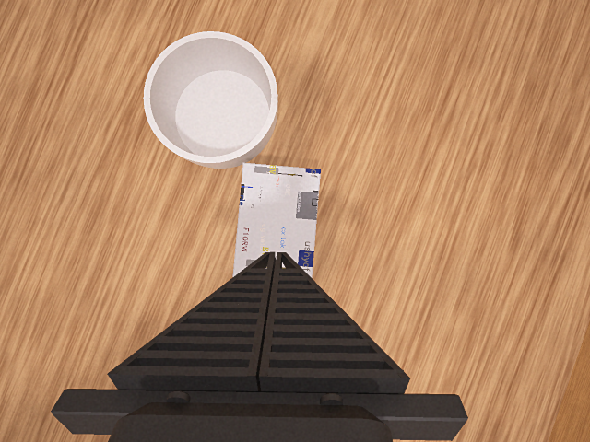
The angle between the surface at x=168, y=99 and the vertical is 8°.
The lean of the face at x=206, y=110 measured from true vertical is 90°.
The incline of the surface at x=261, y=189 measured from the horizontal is 0°.
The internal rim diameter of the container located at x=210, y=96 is 3.1 in.
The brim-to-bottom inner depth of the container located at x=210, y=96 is 1.3 in.
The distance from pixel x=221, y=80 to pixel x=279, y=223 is 4.9 in.
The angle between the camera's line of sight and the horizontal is 88°.
